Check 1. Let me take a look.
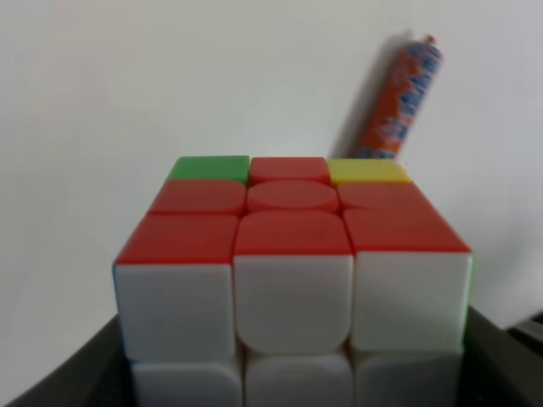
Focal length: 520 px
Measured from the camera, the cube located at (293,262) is 7.6 centimetres away.
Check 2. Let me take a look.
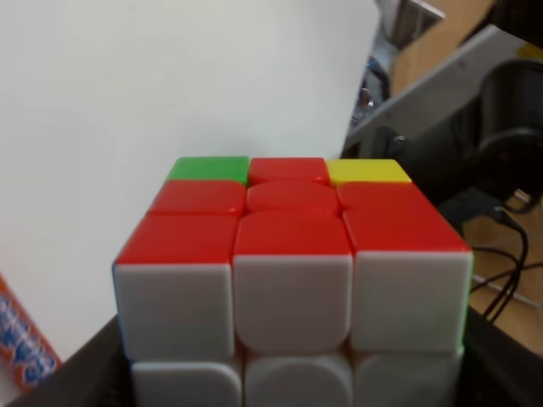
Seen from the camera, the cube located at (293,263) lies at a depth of 7.6 centimetres.
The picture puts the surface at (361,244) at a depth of 7.9 centimetres.
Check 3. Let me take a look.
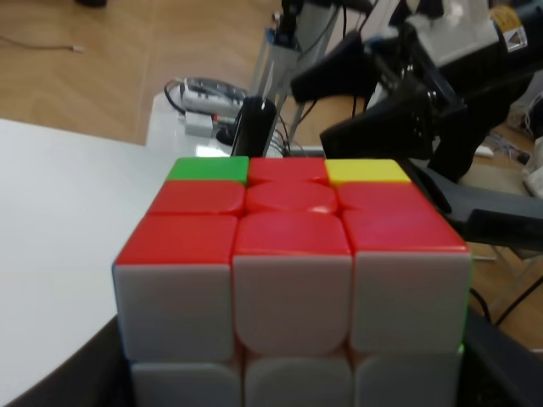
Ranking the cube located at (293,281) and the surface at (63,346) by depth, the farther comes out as the surface at (63,346).
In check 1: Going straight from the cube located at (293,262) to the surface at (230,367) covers 2.1 centimetres.
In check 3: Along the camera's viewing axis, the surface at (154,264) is 7.4 centimetres out.
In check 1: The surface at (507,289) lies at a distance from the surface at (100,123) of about 39.4 centimetres.
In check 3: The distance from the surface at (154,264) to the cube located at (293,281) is 2.0 centimetres.
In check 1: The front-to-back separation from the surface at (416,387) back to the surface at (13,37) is 17.6 centimetres.
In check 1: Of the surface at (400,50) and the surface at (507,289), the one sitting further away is the surface at (507,289).
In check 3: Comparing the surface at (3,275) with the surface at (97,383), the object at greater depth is the surface at (3,275).
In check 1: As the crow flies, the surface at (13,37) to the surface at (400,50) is 23.5 centimetres.
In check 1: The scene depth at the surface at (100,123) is 28.5 centimetres.
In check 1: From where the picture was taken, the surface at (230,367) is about 8.3 centimetres away.
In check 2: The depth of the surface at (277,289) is 7.8 centimetres.
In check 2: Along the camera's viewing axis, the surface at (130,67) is 41.9 centimetres out.
